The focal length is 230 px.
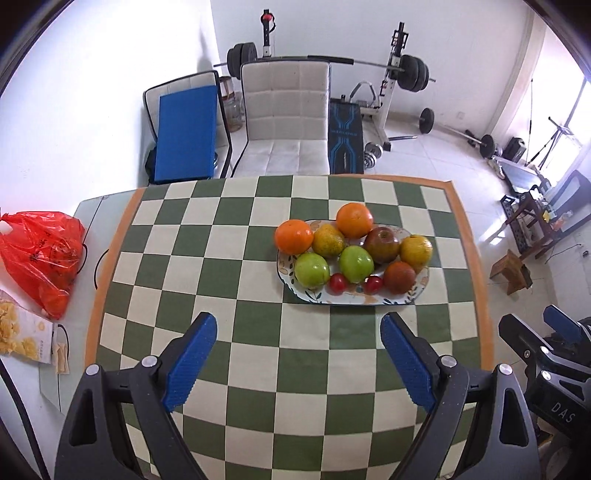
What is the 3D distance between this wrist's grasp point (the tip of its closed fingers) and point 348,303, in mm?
230

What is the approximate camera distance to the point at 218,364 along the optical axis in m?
0.321

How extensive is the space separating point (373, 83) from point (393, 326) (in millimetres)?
2216

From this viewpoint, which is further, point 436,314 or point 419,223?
point 419,223

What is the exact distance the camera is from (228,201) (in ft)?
1.546

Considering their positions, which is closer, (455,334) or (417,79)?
(455,334)

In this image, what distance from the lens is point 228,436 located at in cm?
26.2

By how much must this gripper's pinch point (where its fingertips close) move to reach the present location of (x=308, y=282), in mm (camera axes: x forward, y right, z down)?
(210, 18, 12)

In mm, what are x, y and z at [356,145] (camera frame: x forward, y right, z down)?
(1414, 412, -733)

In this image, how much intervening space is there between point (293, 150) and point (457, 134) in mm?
2278

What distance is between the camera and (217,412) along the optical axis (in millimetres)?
281

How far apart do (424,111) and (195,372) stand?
252.2 cm

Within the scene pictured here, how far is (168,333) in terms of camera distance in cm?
34.1

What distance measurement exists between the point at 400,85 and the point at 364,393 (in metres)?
1.967

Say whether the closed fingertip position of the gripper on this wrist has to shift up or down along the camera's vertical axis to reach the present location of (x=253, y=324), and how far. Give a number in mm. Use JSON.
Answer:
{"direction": "down", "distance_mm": 85}

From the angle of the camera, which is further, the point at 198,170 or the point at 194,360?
the point at 198,170

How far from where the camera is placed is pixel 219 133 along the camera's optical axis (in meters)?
0.958

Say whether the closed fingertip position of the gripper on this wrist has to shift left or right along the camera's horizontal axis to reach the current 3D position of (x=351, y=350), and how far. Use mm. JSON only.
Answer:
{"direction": "right", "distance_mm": 87}

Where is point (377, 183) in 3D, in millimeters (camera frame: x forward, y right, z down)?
(493, 188, -158)

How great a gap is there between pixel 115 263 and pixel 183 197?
0.230 meters

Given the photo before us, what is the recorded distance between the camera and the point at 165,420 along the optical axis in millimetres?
46

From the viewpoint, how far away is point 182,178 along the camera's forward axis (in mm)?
864

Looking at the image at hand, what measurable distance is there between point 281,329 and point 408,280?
219 millimetres

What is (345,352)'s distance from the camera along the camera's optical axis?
13.06 inches

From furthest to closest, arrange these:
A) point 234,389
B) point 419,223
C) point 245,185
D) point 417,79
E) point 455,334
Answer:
point 417,79 > point 245,185 > point 419,223 > point 455,334 > point 234,389

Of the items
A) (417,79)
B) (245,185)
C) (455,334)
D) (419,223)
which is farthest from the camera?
(417,79)

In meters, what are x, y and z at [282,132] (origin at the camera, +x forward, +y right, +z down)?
(0.996, -0.074, -0.578)
